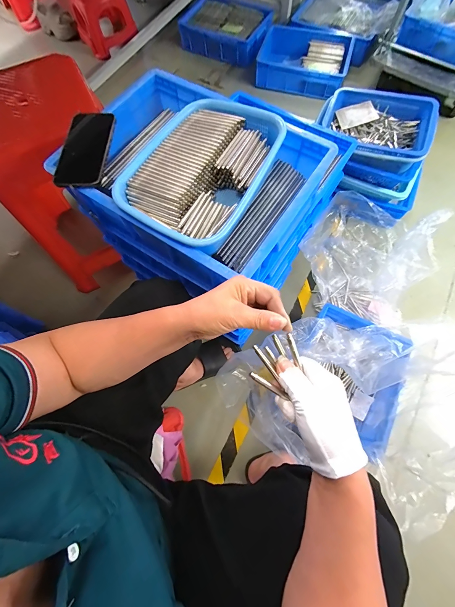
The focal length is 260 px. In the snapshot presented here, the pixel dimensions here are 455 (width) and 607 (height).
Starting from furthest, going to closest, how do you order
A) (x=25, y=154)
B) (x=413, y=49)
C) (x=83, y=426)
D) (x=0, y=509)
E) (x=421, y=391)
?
1. (x=413, y=49)
2. (x=421, y=391)
3. (x=25, y=154)
4. (x=83, y=426)
5. (x=0, y=509)

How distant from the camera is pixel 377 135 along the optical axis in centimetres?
79.7

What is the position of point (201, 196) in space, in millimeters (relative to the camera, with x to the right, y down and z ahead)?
(-44, -184, 445)

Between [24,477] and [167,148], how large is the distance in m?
0.472

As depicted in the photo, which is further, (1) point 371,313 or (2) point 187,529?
(1) point 371,313

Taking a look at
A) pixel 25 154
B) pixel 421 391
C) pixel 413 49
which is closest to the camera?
pixel 25 154

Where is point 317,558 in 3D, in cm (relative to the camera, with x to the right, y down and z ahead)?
(8.8, 24.8, 25.2)

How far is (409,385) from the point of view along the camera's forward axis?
2.113 feet

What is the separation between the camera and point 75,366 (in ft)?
1.057

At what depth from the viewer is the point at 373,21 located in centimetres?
121.1

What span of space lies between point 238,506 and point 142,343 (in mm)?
310

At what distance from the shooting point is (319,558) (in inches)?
9.86

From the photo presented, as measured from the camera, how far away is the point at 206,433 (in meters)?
0.745

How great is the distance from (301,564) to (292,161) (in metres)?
0.589

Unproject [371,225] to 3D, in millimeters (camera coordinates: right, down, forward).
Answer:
(516, -278, 928)

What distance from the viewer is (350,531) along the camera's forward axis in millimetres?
237

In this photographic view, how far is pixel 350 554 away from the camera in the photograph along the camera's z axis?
0.759ft

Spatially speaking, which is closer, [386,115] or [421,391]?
[421,391]

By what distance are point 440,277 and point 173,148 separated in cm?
91.5

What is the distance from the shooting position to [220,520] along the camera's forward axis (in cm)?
40.3

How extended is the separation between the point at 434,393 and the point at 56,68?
1129 millimetres

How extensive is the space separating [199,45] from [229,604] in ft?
6.498

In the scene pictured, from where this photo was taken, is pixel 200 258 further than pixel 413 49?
No
